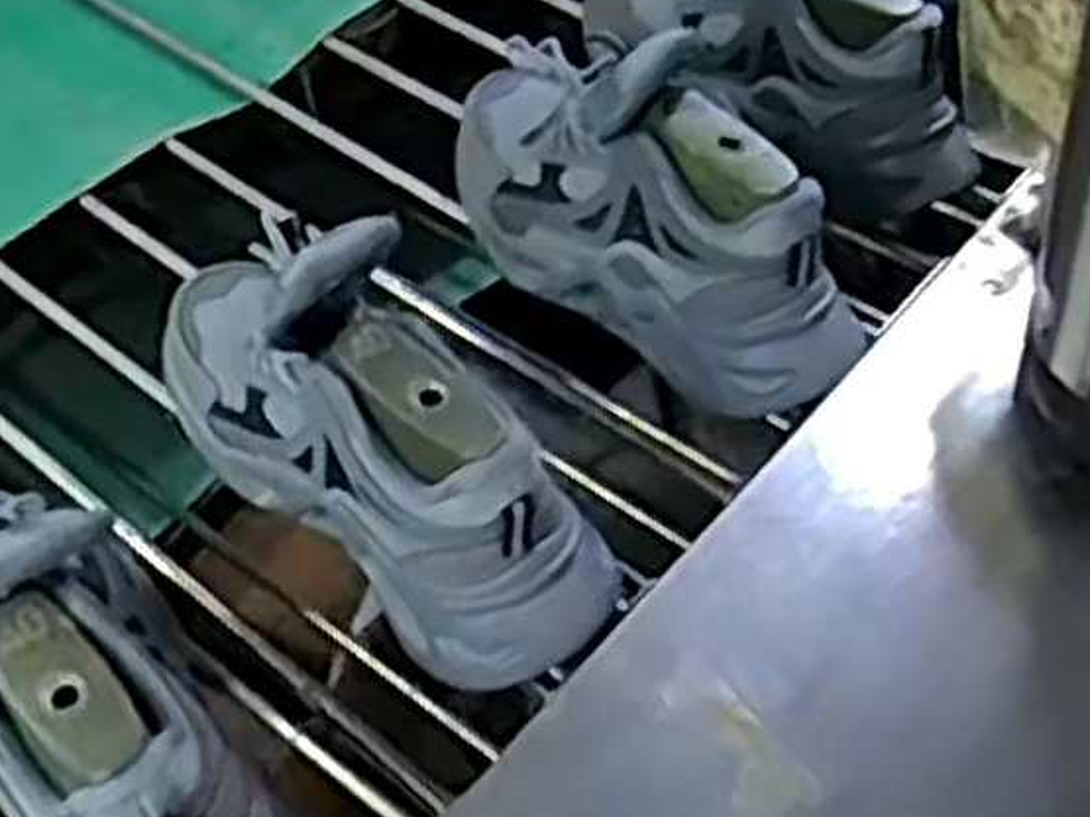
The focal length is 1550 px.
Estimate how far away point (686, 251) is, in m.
0.817
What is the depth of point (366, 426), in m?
0.701
